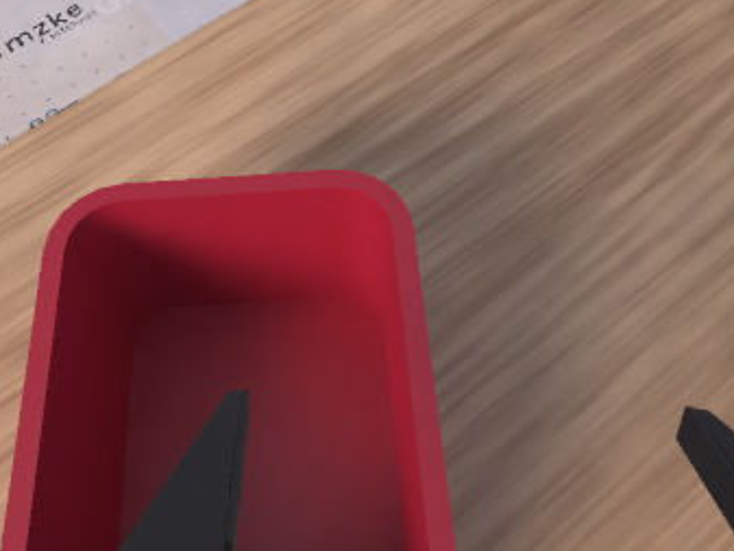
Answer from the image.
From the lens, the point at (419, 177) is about 29.5 centimetres away.
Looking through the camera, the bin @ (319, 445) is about 25.0 centimetres away.
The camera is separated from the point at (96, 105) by 30.8 centimetres.
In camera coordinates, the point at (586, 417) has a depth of 25.8 centimetres.
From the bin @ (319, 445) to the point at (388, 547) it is 3.6 centimetres.
